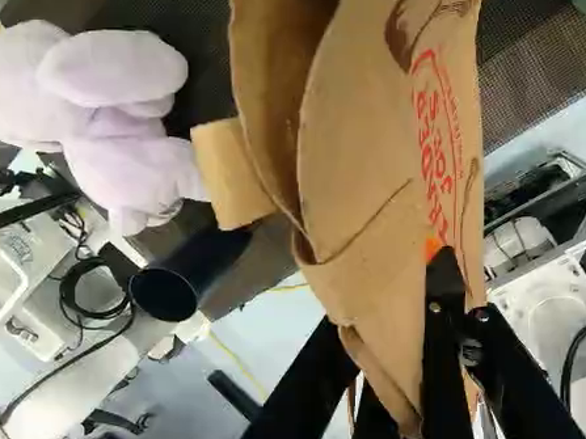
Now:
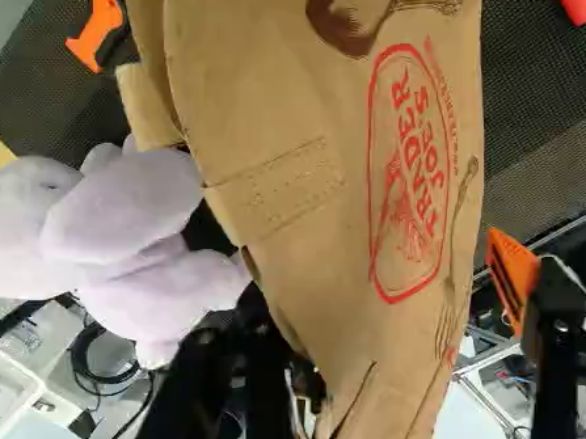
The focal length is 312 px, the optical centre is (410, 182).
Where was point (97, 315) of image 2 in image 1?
[78, 172]
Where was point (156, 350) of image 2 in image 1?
[128, 216]
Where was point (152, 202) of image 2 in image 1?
[136, 68]
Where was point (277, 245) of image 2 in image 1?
moved
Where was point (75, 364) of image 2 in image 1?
[62, 293]
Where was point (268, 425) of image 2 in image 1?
on the gripper
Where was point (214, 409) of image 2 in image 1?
on the gripper
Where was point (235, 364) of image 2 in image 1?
on the gripper
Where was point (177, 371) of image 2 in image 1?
on the gripper
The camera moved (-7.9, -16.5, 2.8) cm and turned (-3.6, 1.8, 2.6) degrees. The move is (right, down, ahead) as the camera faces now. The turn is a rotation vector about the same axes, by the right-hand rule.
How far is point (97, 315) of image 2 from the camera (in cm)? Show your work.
Same point in image 1: (78, 172)
Lens distortion: too large to triangulate
Depth by eye ~ 33.6 cm
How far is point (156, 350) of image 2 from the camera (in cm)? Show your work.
Same point in image 1: (128, 216)
Lens distortion: small
Corrected for the turn = (128, 216) rotated by (3.6, -1.8, -2.6) degrees = (113, 210)
Parallax in y = 210 - 350 = -140 px
Pixels from centre = 210 - 182 = 28 px
Depth = (focal length * move down - pixels from centre * move ahead) / parallax = (312 * (-16.5) - 28 * 2.8) / (-140) = (-5148 - 78.4) / (-140) = -5226.4 / (-140) = 37.3 cm
